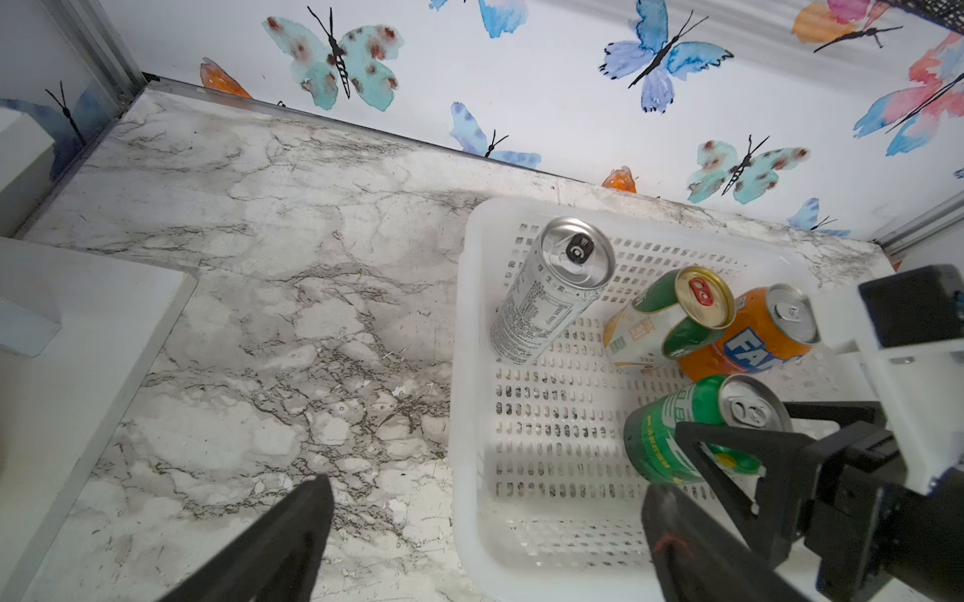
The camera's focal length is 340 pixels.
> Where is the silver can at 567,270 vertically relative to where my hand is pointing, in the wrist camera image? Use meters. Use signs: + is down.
-0.010
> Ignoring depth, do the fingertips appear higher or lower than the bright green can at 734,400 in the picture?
lower
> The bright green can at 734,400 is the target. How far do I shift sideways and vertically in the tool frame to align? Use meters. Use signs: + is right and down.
(+0.164, +0.065)
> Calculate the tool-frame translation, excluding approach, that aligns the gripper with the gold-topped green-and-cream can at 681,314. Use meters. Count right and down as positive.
(+0.152, +0.037)
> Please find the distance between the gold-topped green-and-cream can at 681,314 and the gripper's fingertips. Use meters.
0.232
